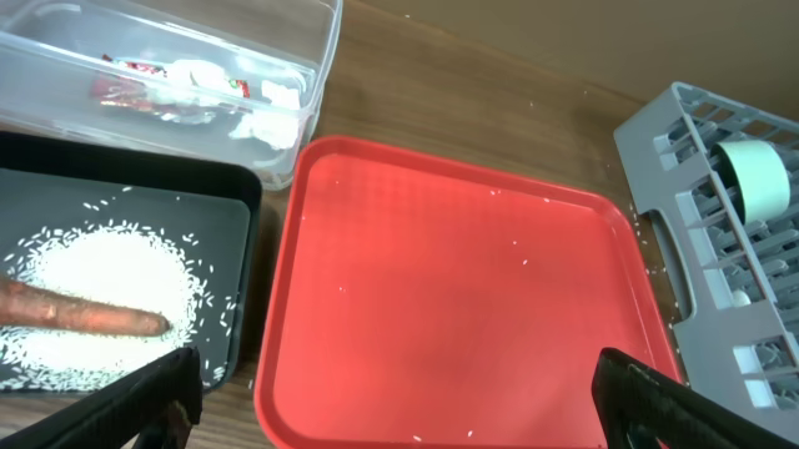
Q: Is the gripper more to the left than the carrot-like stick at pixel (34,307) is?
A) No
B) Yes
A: A
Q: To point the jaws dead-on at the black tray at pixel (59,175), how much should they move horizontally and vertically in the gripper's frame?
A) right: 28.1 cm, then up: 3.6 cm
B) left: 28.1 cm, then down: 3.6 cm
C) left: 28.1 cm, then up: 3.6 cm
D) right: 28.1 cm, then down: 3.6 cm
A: B
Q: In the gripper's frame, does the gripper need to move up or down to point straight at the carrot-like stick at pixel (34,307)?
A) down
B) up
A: A
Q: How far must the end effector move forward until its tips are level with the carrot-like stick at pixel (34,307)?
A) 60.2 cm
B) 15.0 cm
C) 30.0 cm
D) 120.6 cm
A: B
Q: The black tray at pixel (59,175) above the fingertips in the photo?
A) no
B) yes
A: B
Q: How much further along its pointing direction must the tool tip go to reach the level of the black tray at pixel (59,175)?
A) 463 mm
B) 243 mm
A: B
